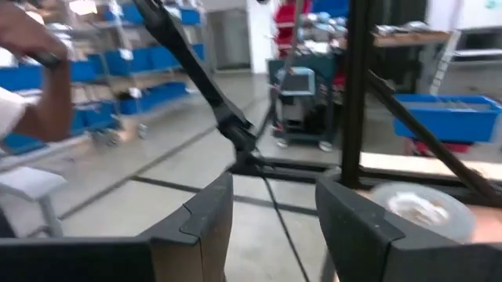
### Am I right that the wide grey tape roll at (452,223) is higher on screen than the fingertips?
No

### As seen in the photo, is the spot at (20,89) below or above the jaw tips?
Above

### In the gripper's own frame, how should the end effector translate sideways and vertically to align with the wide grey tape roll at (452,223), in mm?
Right 261 mm; down 168 mm

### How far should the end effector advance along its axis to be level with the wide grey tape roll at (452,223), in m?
Approximately 0.186 m

